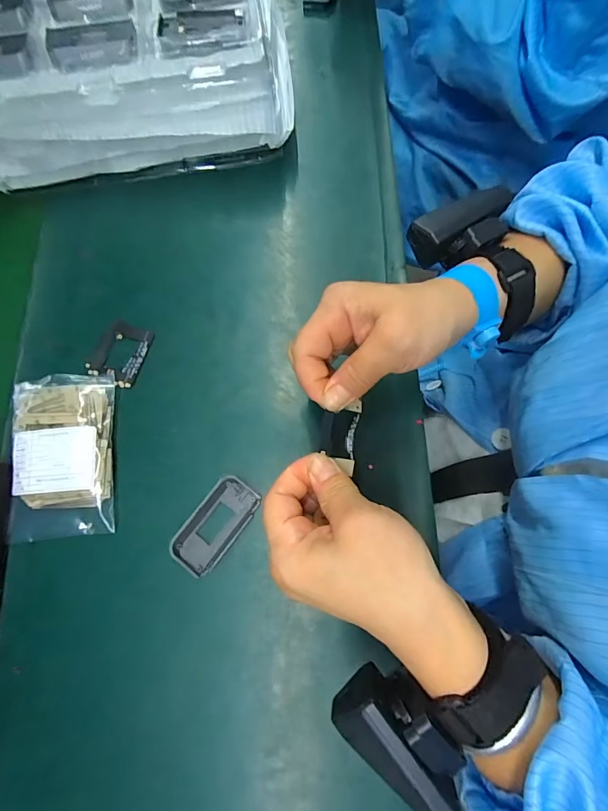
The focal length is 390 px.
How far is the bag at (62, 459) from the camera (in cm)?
32.0
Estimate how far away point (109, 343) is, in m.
0.35
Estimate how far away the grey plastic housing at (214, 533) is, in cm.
30.9
